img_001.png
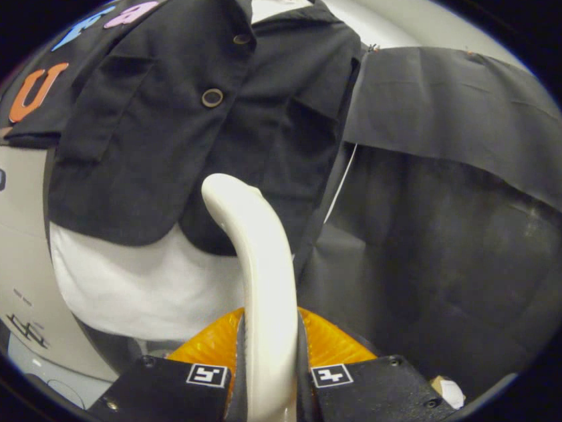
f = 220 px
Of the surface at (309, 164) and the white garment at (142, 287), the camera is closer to the white garment at (142, 287).
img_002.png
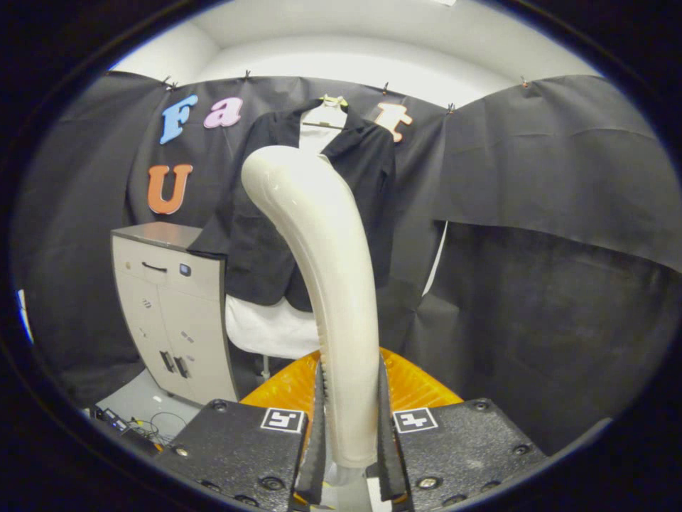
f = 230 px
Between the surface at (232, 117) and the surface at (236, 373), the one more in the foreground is the surface at (236, 373).
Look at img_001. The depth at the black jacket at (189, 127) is 198 millimetres.
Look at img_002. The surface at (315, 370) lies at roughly 105 millimetres from the camera.
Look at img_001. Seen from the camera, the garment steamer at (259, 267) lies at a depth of 115 millimetres.
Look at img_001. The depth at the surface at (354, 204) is 885 millimetres.
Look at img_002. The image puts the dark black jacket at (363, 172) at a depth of 574 millimetres.
